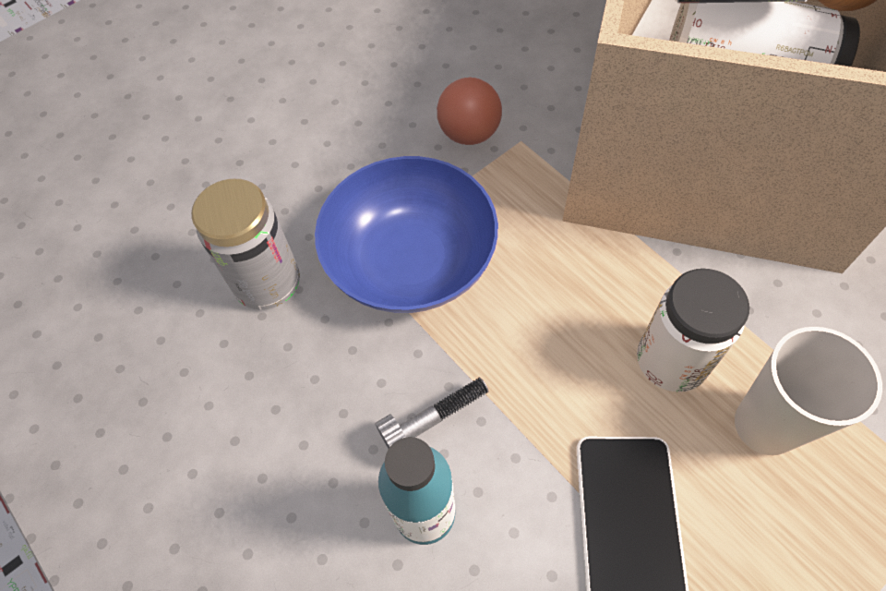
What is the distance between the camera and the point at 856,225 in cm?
58.4

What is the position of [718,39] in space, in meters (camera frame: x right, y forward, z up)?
(0.247, 0.625, 0.229)

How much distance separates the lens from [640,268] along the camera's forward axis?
655mm

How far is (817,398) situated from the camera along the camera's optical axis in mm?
544

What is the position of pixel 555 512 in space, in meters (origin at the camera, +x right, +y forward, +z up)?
(0.089, 0.553, -0.171)

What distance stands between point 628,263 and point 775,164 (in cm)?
15.8

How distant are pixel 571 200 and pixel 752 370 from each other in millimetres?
218

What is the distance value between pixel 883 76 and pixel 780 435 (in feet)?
0.85

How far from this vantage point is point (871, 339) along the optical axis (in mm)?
612

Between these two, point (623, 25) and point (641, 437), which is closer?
point (641, 437)

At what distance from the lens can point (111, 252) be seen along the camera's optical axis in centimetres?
68.6

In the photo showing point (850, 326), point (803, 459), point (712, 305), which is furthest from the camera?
point (850, 326)

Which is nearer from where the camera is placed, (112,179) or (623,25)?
(112,179)

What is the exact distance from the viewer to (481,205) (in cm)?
65.2

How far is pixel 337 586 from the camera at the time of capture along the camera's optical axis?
0.53 meters

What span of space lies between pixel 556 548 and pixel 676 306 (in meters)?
0.21

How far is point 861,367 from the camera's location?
1.616 ft
